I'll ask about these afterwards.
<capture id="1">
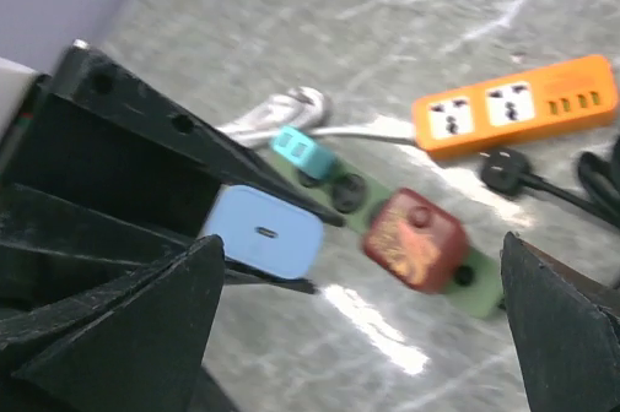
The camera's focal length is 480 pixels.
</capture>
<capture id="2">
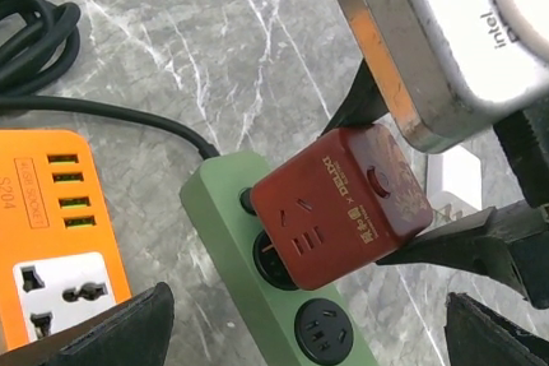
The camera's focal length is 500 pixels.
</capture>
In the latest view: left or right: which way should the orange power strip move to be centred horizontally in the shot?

Right

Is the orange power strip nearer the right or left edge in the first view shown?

Right

